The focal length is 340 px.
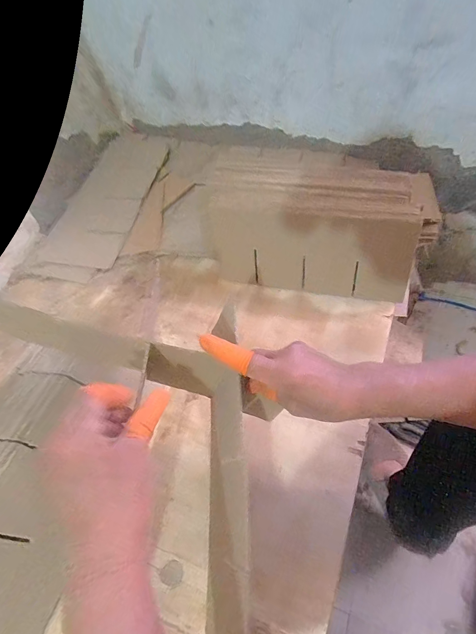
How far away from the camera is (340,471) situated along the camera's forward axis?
40.4 centimetres

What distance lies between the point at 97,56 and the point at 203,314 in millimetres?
636

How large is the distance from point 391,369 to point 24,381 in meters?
0.418

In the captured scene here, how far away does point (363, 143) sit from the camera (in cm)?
73.7

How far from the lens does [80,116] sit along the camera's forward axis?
0.838m

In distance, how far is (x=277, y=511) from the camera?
392 millimetres

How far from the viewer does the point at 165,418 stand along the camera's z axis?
1.615ft

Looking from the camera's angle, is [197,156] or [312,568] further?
[197,156]

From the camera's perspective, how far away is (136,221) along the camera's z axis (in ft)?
2.502

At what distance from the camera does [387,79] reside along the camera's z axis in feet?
2.050

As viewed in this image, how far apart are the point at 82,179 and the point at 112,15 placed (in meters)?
0.319

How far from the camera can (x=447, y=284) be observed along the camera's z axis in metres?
0.912

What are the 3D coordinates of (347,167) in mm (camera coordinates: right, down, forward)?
(260, -345, 783)

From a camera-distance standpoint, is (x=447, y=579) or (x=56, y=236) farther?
(x=56, y=236)

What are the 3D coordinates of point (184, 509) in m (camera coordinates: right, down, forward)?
(-0.066, 0.244, 0.421)

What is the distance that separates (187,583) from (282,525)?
12.2cm

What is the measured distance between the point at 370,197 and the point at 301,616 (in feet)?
1.751

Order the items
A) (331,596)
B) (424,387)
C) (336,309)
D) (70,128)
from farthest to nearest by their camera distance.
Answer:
1. (70,128)
2. (336,309)
3. (331,596)
4. (424,387)

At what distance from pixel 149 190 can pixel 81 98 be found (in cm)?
25.5

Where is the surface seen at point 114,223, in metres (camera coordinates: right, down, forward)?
(-0.254, -0.193, 0.766)

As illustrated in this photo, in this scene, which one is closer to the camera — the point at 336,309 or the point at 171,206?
the point at 336,309

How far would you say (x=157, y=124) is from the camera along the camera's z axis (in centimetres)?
90.0

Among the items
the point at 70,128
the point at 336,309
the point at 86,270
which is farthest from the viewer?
the point at 70,128
